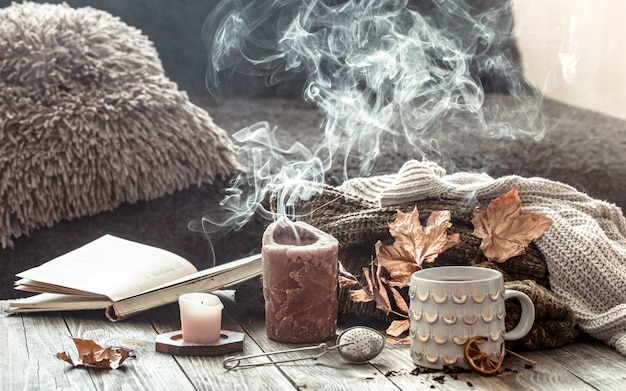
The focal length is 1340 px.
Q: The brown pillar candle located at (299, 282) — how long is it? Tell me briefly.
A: About 12 centimetres.
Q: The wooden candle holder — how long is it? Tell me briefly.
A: About 8 centimetres.
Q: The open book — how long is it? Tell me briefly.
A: About 27 centimetres.
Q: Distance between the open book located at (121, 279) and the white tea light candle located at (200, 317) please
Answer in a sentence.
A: My estimate is 20 centimetres.
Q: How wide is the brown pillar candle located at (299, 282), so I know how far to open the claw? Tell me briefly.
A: 7 centimetres wide.
